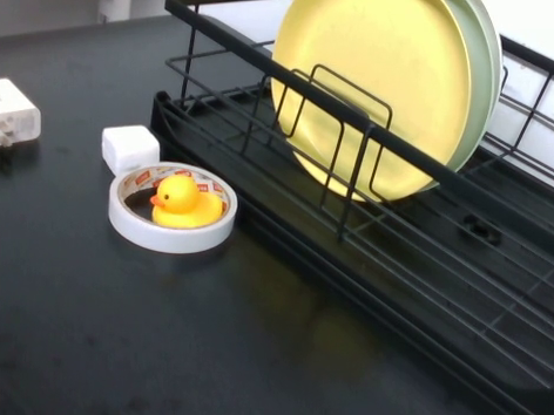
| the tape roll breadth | 8.8 centimeters. |
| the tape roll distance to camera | 49.6 centimeters. |
